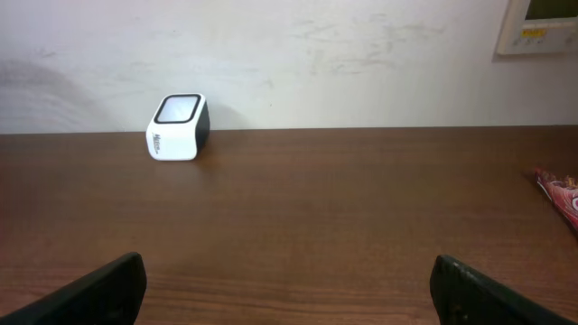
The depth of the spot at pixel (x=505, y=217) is 36.0 cm.
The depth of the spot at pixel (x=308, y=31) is 53.5 cm.
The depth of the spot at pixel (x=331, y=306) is 26.5 cm.
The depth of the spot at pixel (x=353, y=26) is 52.4 cm.
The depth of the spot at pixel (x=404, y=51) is 53.9 cm.
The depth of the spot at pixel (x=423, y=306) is 26.1 cm.
